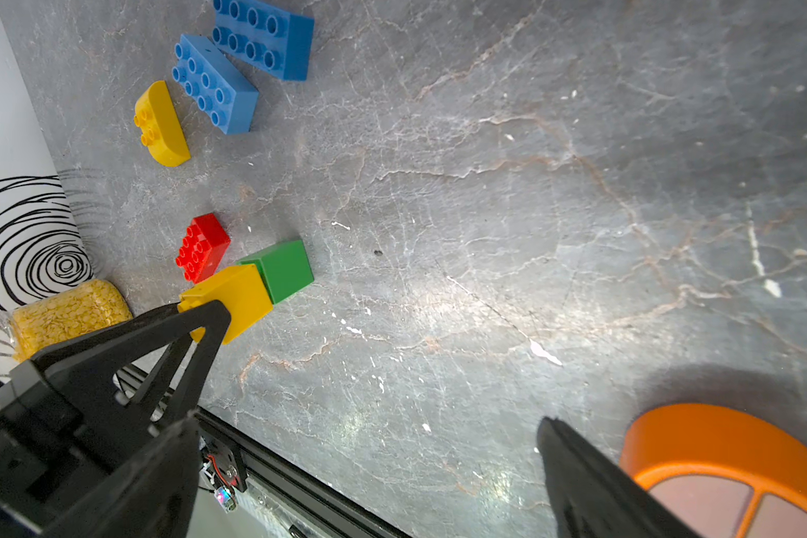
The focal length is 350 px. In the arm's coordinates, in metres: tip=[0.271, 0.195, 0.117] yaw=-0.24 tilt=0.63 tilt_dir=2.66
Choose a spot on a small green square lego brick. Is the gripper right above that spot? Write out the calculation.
Small green square lego brick: pixel (281, 261)
Spot straight below the gripper: (495, 286)
Offset right in the picture ~ -0.136 m
Offset up in the picture ~ -0.011 m (measured in the arm's xy plane; from this camera angle, the point appears above the landing spot)
Picture right, in the arm's axes = (cos(yaw), sin(yaw)) = (cos(-0.24), sin(-0.24)) = (0.971, -0.238)
Picture up, in the arm's axes = (-sin(yaw), cos(yaw)) = (0.238, 0.971)
Move = offset right * picture right + offset up * picture up = -0.136 * (0.971, -0.238) + (-0.011) * (0.238, 0.971) = (-0.135, 0.022) m
Goal = tip + move = (0.271, 0.195) + (-0.135, 0.022) = (0.136, 0.217) m
Length of the move = sqrt((-0.135)**2 + 0.022**2) = 0.137 m
Lined up (within 0.02 m)? 0.137 >= 0.02, so no
